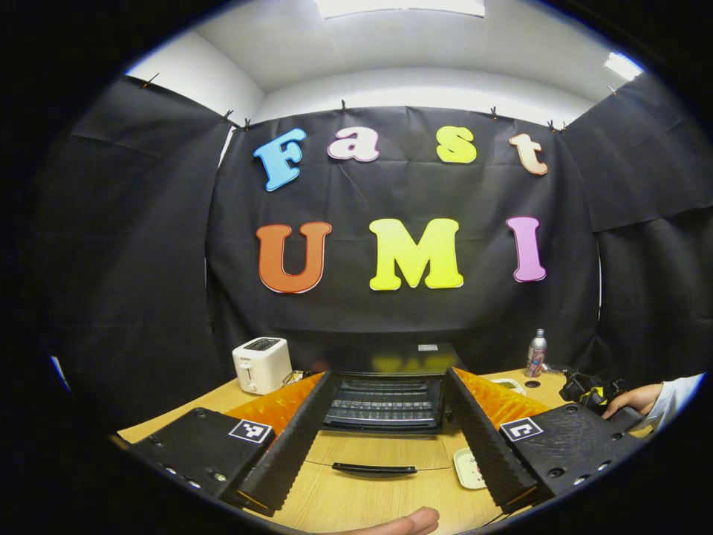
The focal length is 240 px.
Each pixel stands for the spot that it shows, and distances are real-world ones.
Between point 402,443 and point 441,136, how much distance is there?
121.0 cm

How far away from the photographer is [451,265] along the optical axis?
764 mm

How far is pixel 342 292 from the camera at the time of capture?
2.640 feet

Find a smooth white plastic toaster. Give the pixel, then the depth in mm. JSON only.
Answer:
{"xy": [261, 364], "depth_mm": 541}

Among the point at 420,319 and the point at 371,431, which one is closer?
the point at 371,431

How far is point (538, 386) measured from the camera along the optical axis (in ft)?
1.424

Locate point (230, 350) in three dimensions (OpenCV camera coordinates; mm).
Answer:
(-556, 393, 865)

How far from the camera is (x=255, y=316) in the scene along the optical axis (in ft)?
2.763

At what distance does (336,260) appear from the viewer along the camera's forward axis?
0.830 meters

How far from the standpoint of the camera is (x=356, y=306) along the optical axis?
0.787 meters

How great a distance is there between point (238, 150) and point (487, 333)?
139.4 cm

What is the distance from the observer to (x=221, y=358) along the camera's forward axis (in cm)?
82.5

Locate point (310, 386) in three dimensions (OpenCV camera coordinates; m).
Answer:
(-0.030, 0.080, 0.123)

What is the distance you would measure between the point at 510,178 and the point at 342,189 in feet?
2.288

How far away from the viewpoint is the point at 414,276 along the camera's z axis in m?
0.781

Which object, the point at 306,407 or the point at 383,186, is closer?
the point at 306,407

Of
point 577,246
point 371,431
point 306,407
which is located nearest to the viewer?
point 306,407

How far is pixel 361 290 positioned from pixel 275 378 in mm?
425
